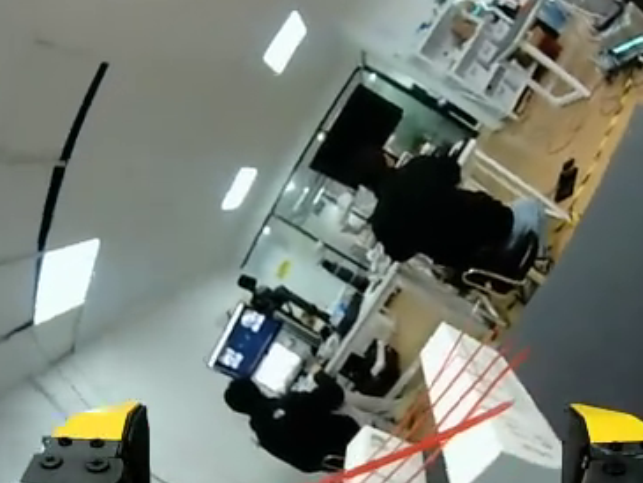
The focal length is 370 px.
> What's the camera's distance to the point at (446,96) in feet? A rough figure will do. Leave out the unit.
15
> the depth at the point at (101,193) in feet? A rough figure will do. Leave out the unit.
7
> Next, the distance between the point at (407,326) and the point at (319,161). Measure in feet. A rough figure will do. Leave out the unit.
7
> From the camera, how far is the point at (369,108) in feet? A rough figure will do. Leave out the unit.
7
